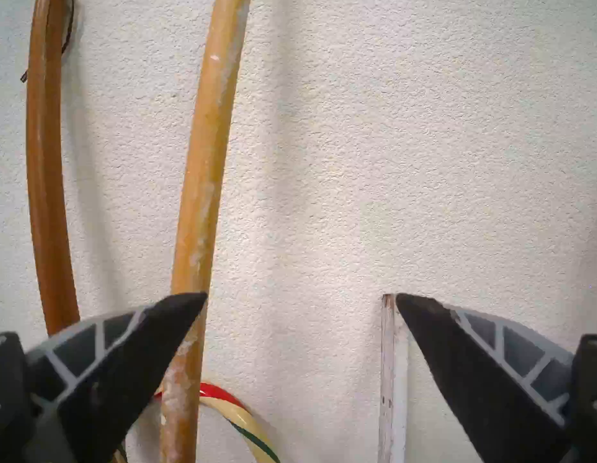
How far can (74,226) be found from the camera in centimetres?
30.5

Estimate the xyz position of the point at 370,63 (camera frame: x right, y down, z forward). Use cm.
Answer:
(6.4, -14.7, 26.1)

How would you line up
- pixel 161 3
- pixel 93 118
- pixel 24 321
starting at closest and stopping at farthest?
1. pixel 161 3
2. pixel 93 118
3. pixel 24 321

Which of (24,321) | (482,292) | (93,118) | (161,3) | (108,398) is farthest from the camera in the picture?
(24,321)

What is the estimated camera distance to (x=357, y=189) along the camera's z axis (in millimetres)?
287

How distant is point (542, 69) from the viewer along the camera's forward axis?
0.832 feet

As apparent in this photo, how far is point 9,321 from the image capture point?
0.338 metres

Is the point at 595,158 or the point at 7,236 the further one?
the point at 7,236

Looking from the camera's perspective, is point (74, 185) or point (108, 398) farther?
point (74, 185)

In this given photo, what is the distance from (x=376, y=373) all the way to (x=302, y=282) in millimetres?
130

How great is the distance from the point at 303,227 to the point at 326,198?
0.035m

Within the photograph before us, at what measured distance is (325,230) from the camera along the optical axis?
29.7 cm

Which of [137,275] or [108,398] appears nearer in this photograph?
[108,398]

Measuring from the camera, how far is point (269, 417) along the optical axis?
34.9 centimetres

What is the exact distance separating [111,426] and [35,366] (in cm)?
2.6

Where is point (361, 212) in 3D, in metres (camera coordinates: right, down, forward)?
(0.060, -0.018, 0.291)

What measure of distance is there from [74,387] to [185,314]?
45 millimetres

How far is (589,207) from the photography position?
282mm

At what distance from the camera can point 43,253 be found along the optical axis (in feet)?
0.801

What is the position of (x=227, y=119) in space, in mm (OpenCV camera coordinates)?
(-45, -71, 192)

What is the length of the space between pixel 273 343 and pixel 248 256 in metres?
0.097

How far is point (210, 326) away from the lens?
324mm

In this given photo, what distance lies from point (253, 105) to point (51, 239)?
21.3cm
